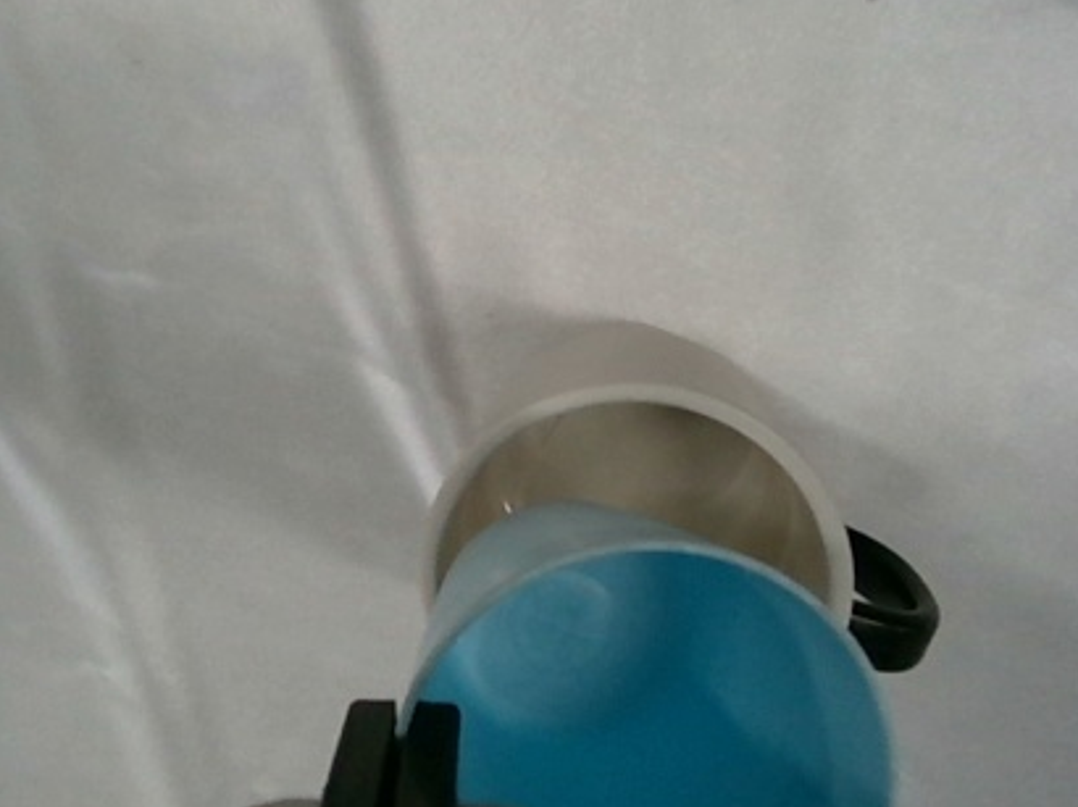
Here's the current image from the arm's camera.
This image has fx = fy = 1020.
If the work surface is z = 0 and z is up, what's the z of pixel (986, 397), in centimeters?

0.0

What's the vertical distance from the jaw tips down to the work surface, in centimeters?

15.7

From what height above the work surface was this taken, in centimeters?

29.6

